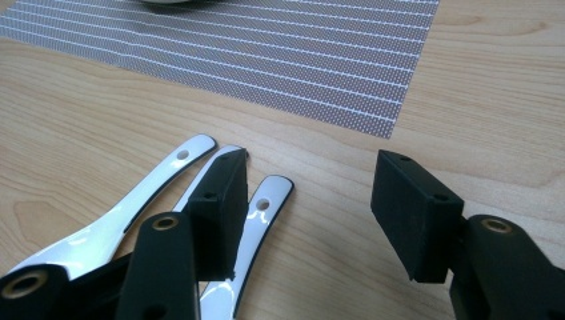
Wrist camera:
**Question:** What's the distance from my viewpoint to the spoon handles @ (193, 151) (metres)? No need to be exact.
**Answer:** The depth is 0.17m.

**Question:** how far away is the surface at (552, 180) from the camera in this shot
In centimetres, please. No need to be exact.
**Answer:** About 13cm from the camera.

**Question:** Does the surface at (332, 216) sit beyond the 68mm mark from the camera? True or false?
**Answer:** True

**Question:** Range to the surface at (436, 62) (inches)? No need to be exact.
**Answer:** That's 7in.

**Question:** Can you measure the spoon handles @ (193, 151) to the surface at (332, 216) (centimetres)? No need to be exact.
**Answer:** ~9cm

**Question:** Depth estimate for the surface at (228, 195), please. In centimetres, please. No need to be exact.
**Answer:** About 8cm from the camera.

